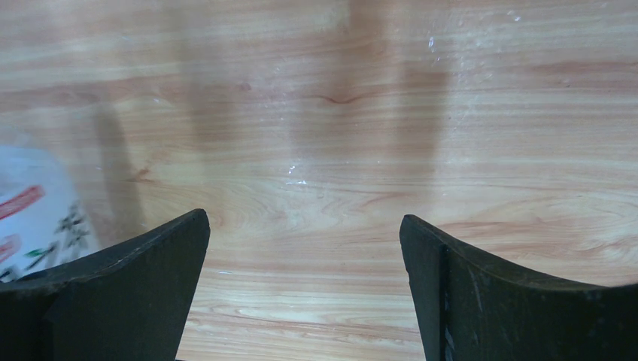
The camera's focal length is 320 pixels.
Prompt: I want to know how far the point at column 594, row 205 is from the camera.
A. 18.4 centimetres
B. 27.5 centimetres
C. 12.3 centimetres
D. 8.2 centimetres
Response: A. 18.4 centimetres

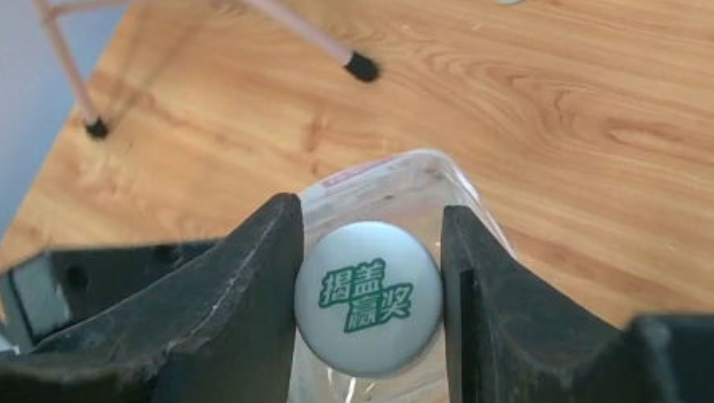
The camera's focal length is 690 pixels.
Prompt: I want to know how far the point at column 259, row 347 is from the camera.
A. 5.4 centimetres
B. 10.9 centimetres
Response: B. 10.9 centimetres

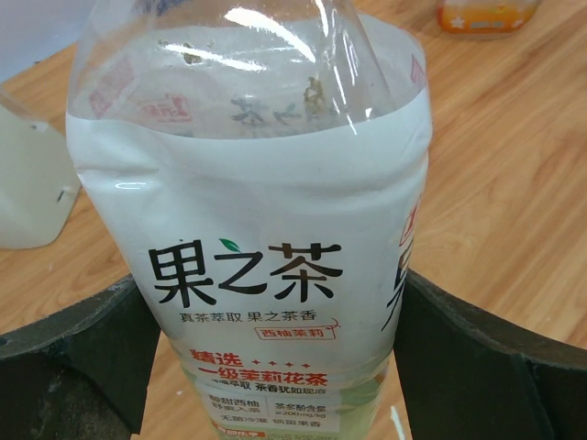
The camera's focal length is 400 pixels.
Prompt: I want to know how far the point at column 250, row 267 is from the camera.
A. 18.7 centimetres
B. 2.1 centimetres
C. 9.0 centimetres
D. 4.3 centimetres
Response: C. 9.0 centimetres

